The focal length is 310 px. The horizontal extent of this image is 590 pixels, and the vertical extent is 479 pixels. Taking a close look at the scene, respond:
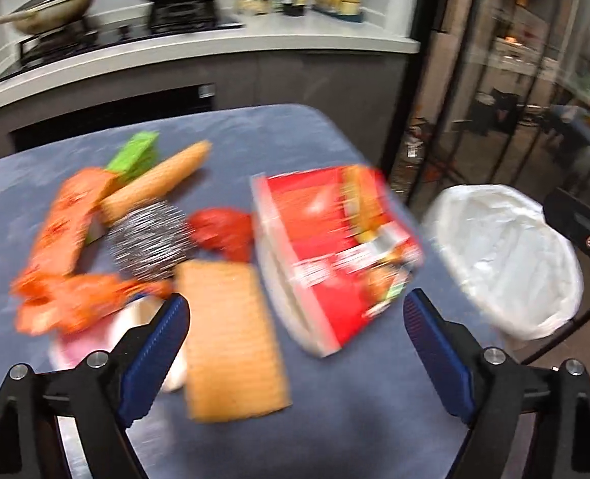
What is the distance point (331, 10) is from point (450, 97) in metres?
0.557

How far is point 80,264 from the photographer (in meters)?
0.265

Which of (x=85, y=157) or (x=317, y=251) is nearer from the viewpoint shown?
(x=317, y=251)

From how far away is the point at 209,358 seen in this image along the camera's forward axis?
215 mm

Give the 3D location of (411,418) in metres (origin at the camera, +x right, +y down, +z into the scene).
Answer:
(0.092, 0.147, 0.211)

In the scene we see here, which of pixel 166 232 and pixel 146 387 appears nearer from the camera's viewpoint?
pixel 146 387

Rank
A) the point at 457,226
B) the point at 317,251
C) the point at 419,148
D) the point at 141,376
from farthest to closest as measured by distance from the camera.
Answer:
the point at 419,148
the point at 457,226
the point at 317,251
the point at 141,376

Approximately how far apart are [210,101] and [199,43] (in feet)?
0.556

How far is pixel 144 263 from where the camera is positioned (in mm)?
249

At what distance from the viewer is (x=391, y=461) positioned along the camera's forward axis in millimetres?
186

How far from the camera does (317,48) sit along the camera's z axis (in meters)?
0.724

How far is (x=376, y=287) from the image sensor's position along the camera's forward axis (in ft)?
0.715

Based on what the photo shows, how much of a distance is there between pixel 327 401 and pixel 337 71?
857mm

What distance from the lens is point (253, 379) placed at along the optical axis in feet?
0.685

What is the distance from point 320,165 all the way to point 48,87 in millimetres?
670

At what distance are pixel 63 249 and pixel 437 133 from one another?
1.020 meters

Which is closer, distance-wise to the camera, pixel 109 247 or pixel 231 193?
pixel 109 247

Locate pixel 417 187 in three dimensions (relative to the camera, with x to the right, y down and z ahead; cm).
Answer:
(46.1, -18.6, 109.8)

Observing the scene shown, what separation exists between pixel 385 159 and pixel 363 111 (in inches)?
11.32

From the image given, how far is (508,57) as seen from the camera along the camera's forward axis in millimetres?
637

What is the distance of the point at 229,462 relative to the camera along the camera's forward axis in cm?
17.8

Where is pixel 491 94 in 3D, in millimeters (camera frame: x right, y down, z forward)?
(617, -433, 757)

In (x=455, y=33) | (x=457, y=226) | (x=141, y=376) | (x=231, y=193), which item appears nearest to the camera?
(x=141, y=376)
